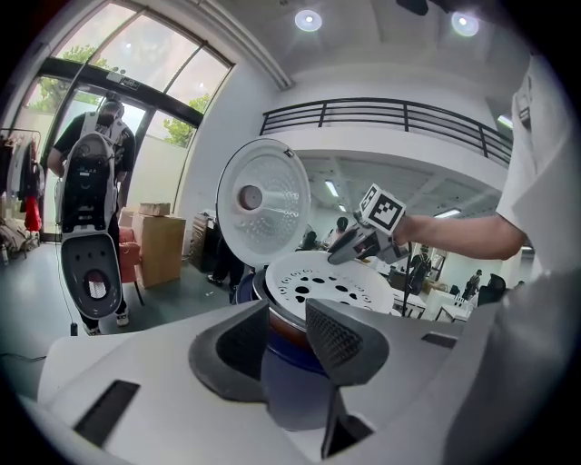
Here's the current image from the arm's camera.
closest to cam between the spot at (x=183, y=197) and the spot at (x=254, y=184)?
The spot at (x=254, y=184).

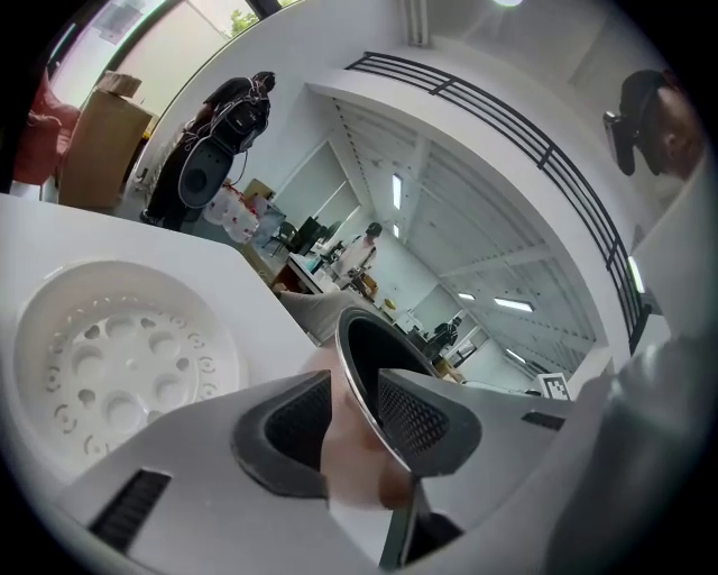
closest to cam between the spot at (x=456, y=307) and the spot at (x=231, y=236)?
The spot at (x=231, y=236).

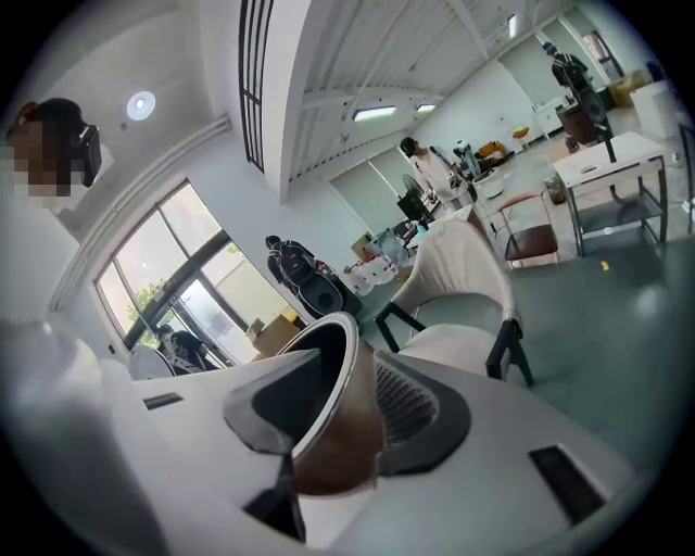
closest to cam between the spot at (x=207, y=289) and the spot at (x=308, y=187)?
The spot at (x=207, y=289).

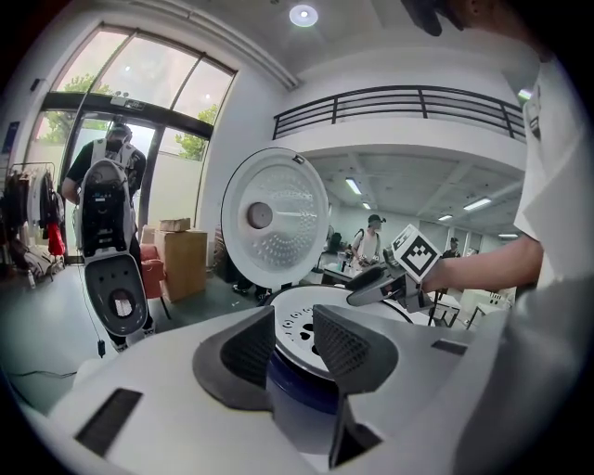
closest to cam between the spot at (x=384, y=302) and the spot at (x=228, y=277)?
The spot at (x=384, y=302).

